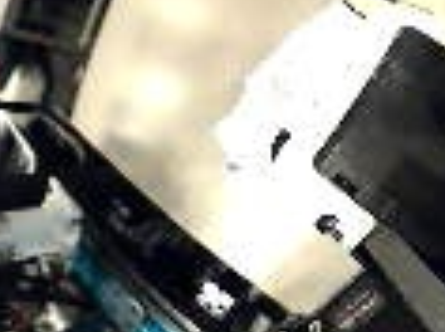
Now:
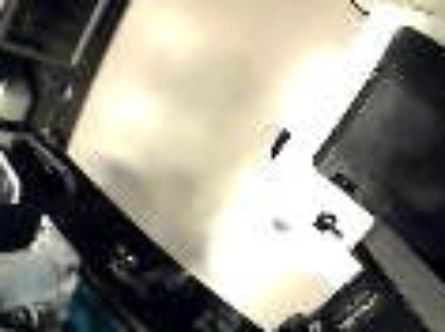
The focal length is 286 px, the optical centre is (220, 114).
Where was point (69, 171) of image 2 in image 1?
[79, 143]
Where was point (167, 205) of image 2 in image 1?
[153, 160]
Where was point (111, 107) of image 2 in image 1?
[105, 79]
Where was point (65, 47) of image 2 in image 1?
[73, 29]
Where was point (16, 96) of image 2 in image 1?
[31, 81]
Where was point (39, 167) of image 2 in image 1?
[52, 142]
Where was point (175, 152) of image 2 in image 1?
[157, 113]
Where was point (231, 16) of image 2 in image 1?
out of view
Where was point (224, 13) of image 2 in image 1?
out of view
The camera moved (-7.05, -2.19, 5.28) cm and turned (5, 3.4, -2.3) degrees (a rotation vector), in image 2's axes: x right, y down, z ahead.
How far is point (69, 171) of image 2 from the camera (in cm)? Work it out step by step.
Match in image 1: (79, 143)
Lens distortion: too large to triangulate
Estimated depth ≈ 83.1 cm
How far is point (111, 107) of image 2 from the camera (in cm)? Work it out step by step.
Match in image 1: (105, 79)
Lens distortion: too large to triangulate
Estimated depth ≈ 51.4 cm
